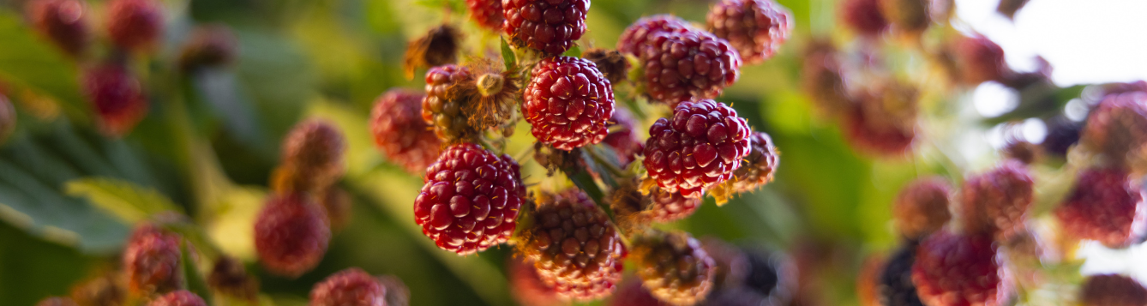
(1) For my depth test, please say which of the ripe red raspberry at (x=469, y=200) and the green leaf at (x=121, y=197) is the farther object.
Solution: the green leaf
(2) Could you tell me the width of the ripe red raspberry at (x=469, y=200)?
Solution: about 1.6 cm
(3) How far apart, point to point, are the ripe red raspberry at (x=469, y=200) and the green leaf at (x=121, y=197)?
Solution: about 11.9 cm
